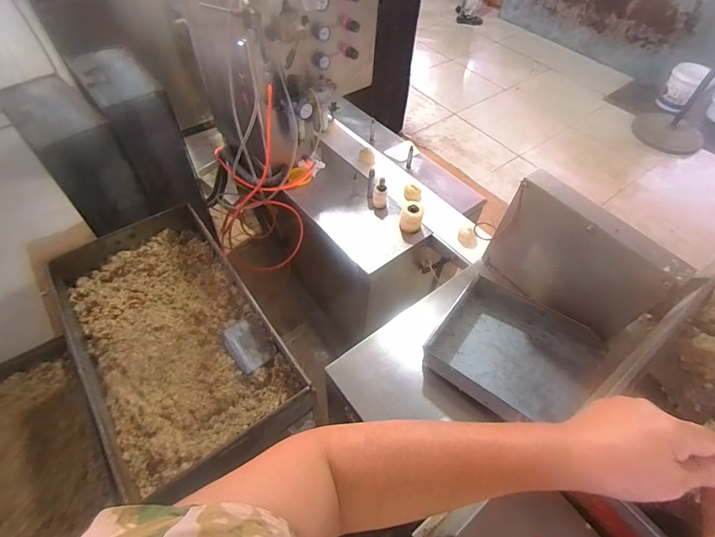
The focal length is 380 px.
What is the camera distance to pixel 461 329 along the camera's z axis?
712 mm

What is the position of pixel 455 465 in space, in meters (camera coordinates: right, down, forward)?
(0.080, 0.160, 0.307)

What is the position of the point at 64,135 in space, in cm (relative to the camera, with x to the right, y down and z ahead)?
(-96.9, -44.1, 125.1)

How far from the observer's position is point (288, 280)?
180.7 centimetres

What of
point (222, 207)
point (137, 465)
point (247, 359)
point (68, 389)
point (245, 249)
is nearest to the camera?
point (137, 465)

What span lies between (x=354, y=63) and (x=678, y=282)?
3.513 ft

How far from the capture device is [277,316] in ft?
5.857

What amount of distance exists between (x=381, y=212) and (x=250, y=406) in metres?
0.697

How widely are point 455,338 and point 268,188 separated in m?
0.884

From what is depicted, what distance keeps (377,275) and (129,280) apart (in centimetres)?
77.3

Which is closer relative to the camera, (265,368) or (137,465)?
(137,465)

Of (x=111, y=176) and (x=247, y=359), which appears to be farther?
(x=111, y=176)

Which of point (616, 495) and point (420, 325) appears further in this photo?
point (420, 325)

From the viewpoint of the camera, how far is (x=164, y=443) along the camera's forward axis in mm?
868

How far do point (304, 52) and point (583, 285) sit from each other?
1000mm

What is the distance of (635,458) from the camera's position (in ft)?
0.934

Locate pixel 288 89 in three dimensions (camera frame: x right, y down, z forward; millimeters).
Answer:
(-203, -527, 1117)

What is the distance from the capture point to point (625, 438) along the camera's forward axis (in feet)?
0.967

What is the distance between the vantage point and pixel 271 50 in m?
1.035

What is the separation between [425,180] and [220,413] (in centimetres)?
99.9

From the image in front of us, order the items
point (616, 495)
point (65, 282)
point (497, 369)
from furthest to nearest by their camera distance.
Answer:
point (65, 282) → point (497, 369) → point (616, 495)

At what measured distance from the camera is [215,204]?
82.13 inches

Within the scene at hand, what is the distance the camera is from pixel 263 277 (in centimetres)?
174.5
